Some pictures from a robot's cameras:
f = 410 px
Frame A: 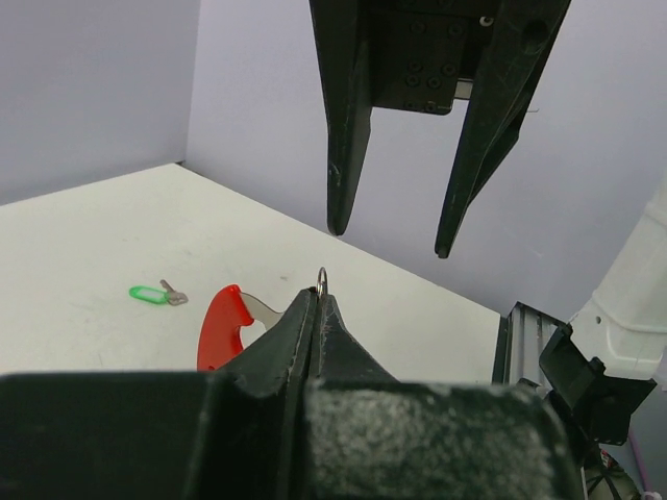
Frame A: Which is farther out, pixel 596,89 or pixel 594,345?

pixel 596,89

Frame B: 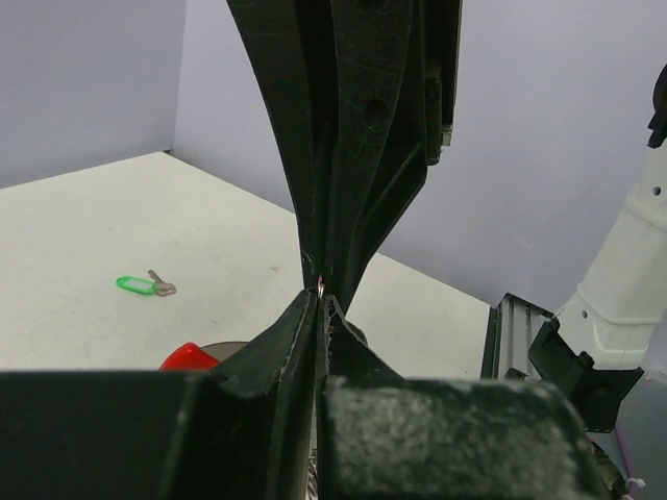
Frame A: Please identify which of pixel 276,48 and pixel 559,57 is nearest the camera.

pixel 559,57

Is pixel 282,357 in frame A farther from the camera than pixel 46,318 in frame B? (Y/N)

N.

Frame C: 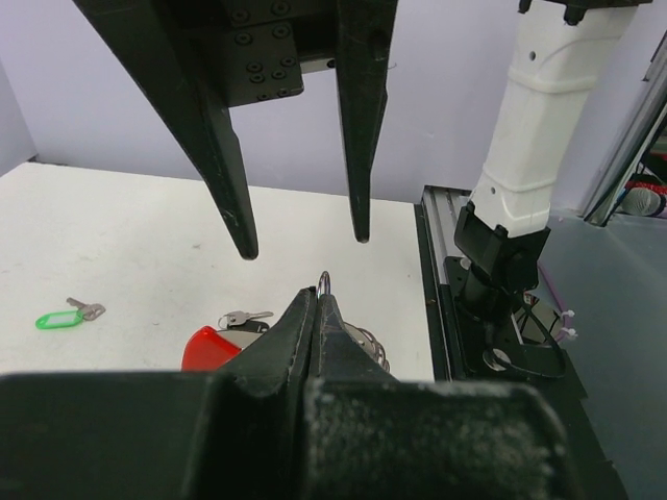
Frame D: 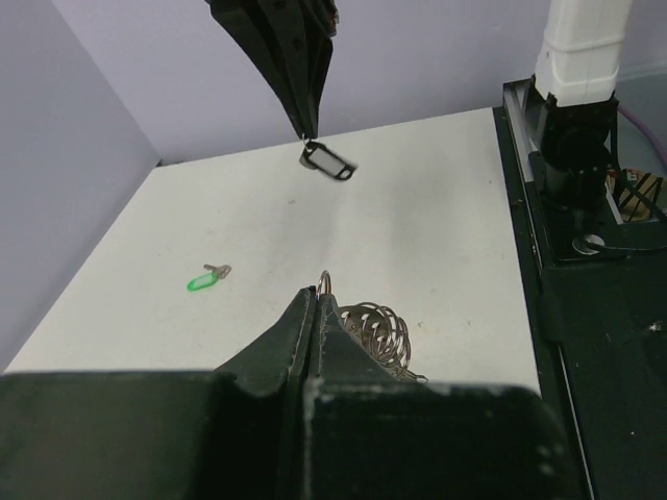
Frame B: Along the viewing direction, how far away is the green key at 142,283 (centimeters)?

49.3

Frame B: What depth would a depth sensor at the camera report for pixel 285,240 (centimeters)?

67.9

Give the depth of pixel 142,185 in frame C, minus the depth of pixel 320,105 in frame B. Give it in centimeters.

55.8

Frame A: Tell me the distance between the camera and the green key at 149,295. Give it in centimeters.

49.8

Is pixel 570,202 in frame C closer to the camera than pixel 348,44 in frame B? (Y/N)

N.

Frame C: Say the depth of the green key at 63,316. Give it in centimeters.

45.9

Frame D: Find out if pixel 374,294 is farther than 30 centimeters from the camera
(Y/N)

Y.

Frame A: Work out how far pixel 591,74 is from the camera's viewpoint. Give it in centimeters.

55.7

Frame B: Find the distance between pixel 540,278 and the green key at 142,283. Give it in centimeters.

61.6

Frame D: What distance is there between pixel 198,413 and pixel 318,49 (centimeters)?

32.7

